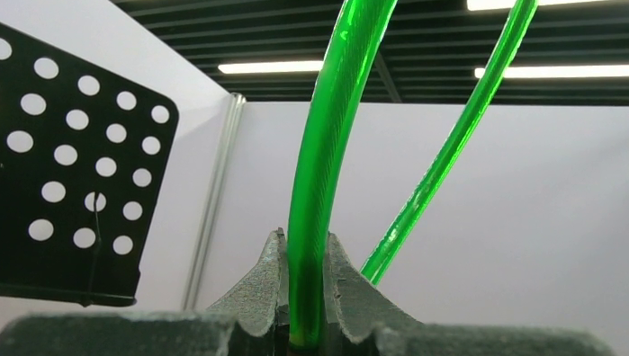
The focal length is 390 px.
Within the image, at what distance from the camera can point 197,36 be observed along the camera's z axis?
3039 mm

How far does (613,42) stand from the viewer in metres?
2.257

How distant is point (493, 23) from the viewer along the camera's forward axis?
2317 mm

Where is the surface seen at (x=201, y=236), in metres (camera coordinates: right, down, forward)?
(-0.306, 0.159, 1.041)

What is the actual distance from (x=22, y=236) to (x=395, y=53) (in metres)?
2.678

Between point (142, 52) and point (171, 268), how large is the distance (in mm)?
507

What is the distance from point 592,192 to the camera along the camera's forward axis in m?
0.740

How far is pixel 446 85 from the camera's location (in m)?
2.977

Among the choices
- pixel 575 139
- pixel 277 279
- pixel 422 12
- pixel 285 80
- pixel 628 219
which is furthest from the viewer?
pixel 285 80

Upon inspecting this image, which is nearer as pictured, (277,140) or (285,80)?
(277,140)

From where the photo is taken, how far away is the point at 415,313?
2.620 feet

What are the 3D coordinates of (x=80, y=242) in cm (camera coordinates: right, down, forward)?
(-26.4, 7.3, 43.0)

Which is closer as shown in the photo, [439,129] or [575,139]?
[575,139]

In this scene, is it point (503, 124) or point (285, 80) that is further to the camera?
point (285, 80)

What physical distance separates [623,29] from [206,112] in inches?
92.87

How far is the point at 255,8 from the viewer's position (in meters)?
2.572

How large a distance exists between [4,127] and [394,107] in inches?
30.09

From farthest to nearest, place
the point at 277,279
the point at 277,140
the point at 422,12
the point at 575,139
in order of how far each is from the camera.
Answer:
the point at 422,12, the point at 277,140, the point at 575,139, the point at 277,279

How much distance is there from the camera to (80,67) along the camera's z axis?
444mm

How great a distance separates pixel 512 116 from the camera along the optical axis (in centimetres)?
83.3

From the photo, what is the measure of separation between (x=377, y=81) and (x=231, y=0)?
1223 millimetres

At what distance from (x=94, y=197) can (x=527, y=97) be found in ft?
10.316

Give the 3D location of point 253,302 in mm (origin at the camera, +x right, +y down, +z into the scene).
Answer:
(-13, 27, 83)
